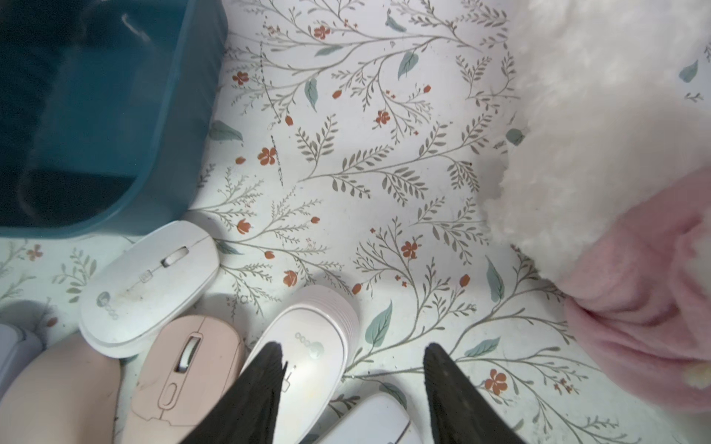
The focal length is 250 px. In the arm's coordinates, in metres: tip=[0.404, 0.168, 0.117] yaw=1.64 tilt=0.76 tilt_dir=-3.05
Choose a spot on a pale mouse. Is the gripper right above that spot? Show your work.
Pale mouse: at (312, 345)
Going straight down, the gripper lands at: (356, 333)
Offset right in the image ≈ -0.027 m
Offset up in the image ≈ -0.005 m
Image right, in the arm's axes = (cos(yaw), sin(yaw)) = (cos(1.64), sin(1.64)) = (-0.069, 0.998)
Image up, in the arm's axes = (-sin(yaw), cos(yaw)) = (-0.998, -0.069)
Move = offset right × image right + offset up × image up = -0.027 × (-0.069, 0.998) + (-0.005) × (-0.998, -0.069) = (0.007, -0.027) m
Goal = tip + move = (0.404, 0.168) + (0.007, -0.027) = (0.411, 0.141) m
Length of the move = √(0.007² + (-0.027)²) = 0.028 m
Lined up (within 0.02 m)? 0.028 ≥ 0.02, so no
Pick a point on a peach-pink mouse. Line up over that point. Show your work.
Peach-pink mouse: at (184, 369)
Going straight down, the gripper lands at: (356, 333)
Offset right in the image ≈ -0.106 m
Offset up in the image ≈ -0.019 m
Image right, in the arm's axes = (cos(yaw), sin(yaw)) = (cos(1.64), sin(1.64)) = (-0.069, 0.998)
Image up, in the arm's axes = (-sin(yaw), cos(yaw)) = (-0.998, -0.069)
Move = offset right × image right + offset up × image up = -0.106 × (-0.069, 0.998) + (-0.019) × (-0.998, -0.069) = (0.026, -0.104) m
Goal = tip + move = (0.404, 0.168) + (0.026, -0.104) = (0.430, 0.064) m
Length of the move = √(0.026² + (-0.104)²) = 0.107 m
Lined up already (within 0.02 m)? 0.107 ≥ 0.02, so no
